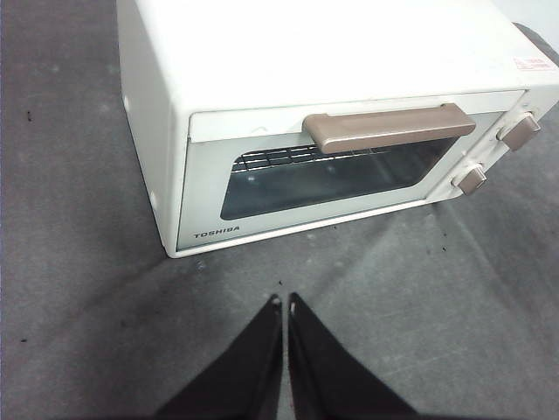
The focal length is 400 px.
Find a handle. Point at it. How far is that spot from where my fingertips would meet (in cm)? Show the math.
Where the fingertips would meet: pixel (285, 290), depth ≈ 13.3 cm
Handle: pixel (338, 133), depth ≈ 24.4 cm
Ahead = object depth - fingertip depth = 24.4 - 13.3 = 11.1 cm
Right of the fingertips ≈ 3.2 cm
Down from the fingertips ≈ -7.4 cm
Total distance = √(ahead² + right² + down²) = √(11.1² + 3.2² + (-7.4)²) = 13.7 cm
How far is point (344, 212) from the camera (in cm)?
42.1
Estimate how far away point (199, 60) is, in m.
0.231
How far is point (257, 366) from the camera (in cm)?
7.9
